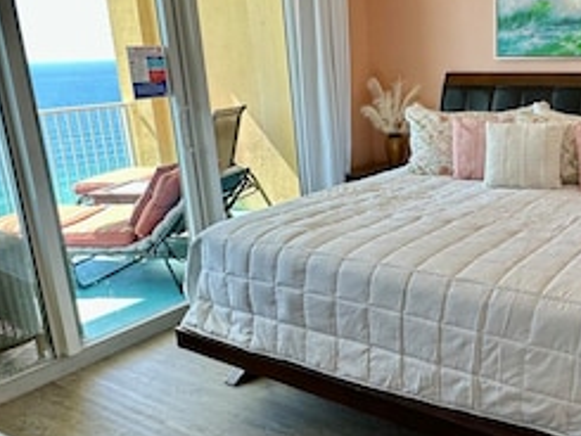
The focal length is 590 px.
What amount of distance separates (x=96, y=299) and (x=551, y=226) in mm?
2756

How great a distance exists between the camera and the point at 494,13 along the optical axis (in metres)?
3.57

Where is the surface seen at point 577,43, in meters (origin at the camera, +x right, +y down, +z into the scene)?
(1.70, -1.05, 3.22)

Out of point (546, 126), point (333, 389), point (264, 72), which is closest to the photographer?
point (333, 389)

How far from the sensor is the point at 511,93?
11.5 feet

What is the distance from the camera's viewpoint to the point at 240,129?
4.14m

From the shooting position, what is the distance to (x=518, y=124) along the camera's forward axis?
112 inches

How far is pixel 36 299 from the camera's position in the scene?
10.7 ft

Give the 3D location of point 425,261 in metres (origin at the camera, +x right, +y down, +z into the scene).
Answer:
(0.45, 0.15, 1.93)

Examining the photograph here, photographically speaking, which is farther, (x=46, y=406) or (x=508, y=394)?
(x=46, y=406)

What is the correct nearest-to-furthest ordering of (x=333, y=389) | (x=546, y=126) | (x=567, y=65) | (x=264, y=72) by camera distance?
(x=333, y=389)
(x=546, y=126)
(x=567, y=65)
(x=264, y=72)

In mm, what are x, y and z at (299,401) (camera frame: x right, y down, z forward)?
(69, 788, 2648)

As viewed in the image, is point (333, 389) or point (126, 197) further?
point (126, 197)

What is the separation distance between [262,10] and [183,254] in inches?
65.4

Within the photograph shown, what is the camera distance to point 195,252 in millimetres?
2724

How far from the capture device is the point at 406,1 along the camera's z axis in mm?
4062

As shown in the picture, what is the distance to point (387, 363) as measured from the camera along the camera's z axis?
1968mm

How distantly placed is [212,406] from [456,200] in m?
1.40

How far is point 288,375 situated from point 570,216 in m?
1.29

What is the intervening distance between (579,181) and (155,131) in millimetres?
2359

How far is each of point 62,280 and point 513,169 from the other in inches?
88.6

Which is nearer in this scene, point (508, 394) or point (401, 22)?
point (508, 394)

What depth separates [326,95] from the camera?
4.00 metres
